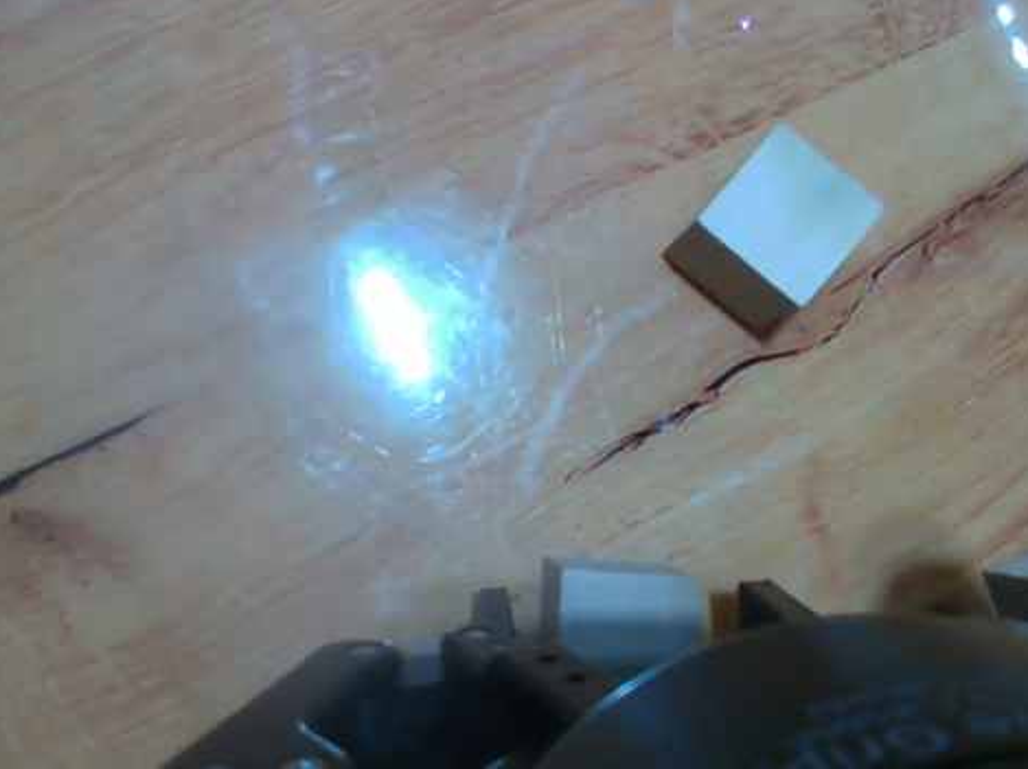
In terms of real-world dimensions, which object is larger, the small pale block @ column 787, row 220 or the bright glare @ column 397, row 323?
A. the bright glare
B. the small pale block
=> B
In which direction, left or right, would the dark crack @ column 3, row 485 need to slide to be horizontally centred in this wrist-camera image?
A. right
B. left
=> A
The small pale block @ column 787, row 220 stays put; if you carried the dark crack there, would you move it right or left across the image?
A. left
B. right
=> B
